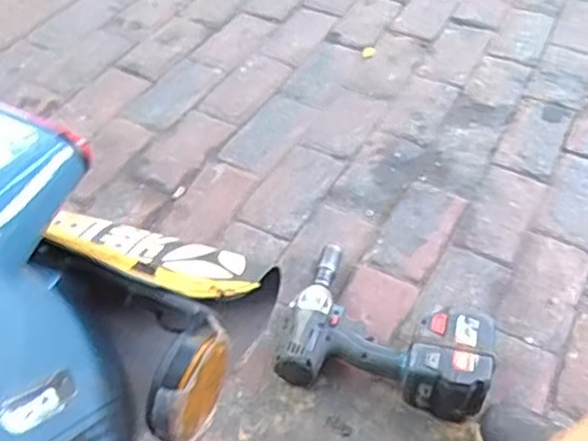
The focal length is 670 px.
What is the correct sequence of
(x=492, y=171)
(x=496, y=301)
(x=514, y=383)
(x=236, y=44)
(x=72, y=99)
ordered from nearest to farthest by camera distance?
(x=514, y=383) → (x=496, y=301) → (x=492, y=171) → (x=72, y=99) → (x=236, y=44)

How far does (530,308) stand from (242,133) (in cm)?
55.7

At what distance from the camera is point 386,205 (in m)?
1.052

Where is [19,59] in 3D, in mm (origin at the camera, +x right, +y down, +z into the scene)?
(-523, -306, 1296)

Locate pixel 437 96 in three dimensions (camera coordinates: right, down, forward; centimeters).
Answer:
(26.8, -23.2, 124.4)

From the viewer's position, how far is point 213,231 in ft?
3.302

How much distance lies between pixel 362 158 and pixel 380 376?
42.6cm

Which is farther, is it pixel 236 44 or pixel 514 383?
pixel 236 44

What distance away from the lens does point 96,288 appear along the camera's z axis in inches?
14.75

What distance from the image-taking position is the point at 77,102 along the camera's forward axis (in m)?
1.222

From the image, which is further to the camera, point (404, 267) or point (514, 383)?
point (404, 267)

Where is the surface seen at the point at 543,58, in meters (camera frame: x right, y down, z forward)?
(0.495, -0.321, 1.321)

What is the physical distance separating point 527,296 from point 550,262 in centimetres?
7.9

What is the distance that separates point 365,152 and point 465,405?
19.95 inches

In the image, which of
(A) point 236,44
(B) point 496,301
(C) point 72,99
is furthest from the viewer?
(A) point 236,44

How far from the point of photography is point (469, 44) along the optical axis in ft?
4.483

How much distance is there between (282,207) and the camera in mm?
1049

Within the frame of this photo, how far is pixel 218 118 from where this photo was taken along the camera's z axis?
1.198m

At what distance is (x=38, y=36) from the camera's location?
135.5 centimetres

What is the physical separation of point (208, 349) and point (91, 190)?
31.83 inches

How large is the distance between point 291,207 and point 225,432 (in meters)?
0.387

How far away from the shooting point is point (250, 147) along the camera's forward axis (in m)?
1.138

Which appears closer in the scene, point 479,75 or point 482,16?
point 479,75
